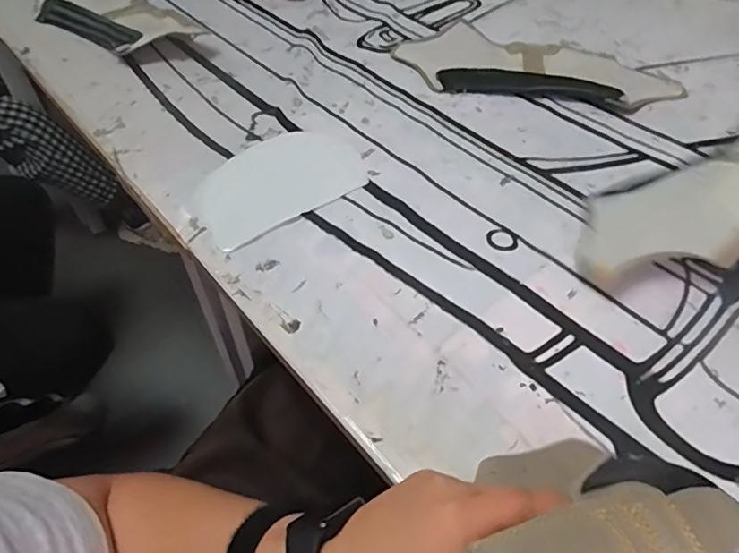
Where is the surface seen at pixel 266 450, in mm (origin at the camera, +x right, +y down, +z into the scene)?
(-92, 155, 478)

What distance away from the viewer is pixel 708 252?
0.44 metres

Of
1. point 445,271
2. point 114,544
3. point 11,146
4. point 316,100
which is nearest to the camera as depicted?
point 114,544

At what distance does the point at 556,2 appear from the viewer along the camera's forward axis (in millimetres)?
829

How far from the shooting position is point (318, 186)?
553 millimetres

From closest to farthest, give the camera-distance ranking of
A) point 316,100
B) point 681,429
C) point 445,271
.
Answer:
point 681,429
point 445,271
point 316,100

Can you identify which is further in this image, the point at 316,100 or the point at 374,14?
the point at 374,14

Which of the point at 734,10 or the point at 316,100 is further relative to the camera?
the point at 734,10

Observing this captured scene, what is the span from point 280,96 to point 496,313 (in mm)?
399

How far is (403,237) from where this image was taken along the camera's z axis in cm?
52.1

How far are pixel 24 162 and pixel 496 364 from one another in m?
1.21

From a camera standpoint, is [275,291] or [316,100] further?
[316,100]

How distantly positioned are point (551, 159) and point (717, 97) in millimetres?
265

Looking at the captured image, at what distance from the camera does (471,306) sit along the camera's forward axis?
0.46 metres

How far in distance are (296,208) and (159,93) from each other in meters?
0.29

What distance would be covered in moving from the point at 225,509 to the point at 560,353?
27.5cm

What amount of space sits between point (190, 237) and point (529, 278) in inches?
12.64

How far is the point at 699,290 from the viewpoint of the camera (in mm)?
446

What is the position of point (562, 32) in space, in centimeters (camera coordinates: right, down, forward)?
(27.9, -35.4, 76.6)

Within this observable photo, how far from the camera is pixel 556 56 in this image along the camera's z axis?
2.343 ft

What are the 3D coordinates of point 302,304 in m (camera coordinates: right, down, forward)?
(-0.058, 0.024, 0.462)

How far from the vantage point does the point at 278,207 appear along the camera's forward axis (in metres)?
0.53

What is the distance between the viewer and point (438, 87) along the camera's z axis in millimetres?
686
